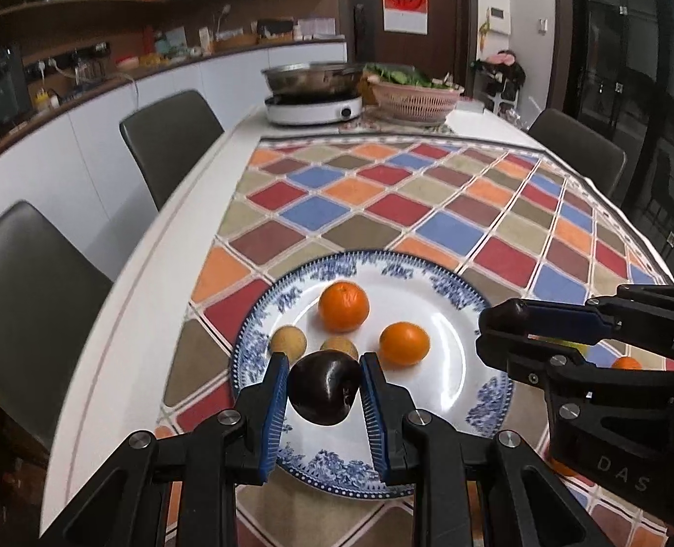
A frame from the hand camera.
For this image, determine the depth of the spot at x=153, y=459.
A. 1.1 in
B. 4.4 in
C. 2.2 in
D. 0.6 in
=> C
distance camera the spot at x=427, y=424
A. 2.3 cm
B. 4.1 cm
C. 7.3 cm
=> C
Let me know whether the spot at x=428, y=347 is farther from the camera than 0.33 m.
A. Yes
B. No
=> B
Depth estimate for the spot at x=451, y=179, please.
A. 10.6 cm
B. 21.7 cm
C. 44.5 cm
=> C
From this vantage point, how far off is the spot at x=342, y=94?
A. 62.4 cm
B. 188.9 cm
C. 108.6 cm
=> A
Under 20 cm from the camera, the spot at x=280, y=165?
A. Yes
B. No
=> B
